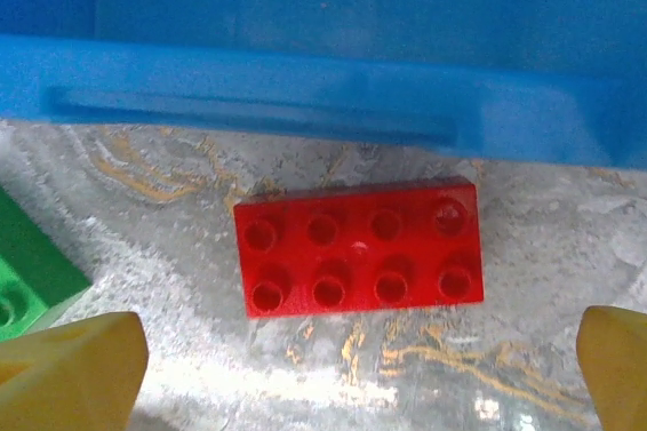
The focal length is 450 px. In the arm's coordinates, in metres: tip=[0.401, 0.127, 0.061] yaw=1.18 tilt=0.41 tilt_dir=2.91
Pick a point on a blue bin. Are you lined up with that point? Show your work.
Blue bin: pixel (334, 100)
Where the gripper would land: (369, 289)
Offset right in the picture: about -0.003 m
Offset up in the picture: about 0.047 m
Picture right, in the arm's axes = (cos(yaw), sin(yaw)) = (cos(1.18), sin(1.18)) = (0.381, 0.925)
Picture up, in the arm's axes = (-sin(yaw), cos(yaw)) = (-0.925, 0.381)
Move = offset right * picture right + offset up * picture up = -0.003 * (0.381, 0.925) + 0.047 * (-0.925, 0.381) = (-0.045, 0.015) m
Goal = tip + move = (0.401, 0.127) + (-0.045, 0.015) = (0.356, 0.142) m
Length of the move = sqrt((-0.045)^2 + 0.015^2) = 0.047 m
Lined up (within 0.02 m)? 0.047 >= 0.02, so no
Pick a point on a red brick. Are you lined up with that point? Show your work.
Red brick: pixel (359, 248)
Where the gripper would land: (369, 289)
Offset right in the picture: about -0.002 m
Offset up in the picture: about 0.011 m
Picture right, in the arm's axes = (cos(yaw), sin(yaw)) = (cos(1.18), sin(1.18)) = (0.381, 0.925)
Picture up, in the arm's axes = (-sin(yaw), cos(yaw)) = (-0.925, 0.381)
Move = offset right * picture right + offset up * picture up = -0.002 * (0.381, 0.925) + 0.011 * (-0.925, 0.381) = (-0.011, 0.002) m
Goal = tip + move = (0.401, 0.127) + (-0.011, 0.002) = (0.390, 0.129) m
Length of the move = sqrt((-0.011)^2 + 0.002^2) = 0.011 m
Lined up (within 0.02 m)? 0.011 < 0.02, so yes
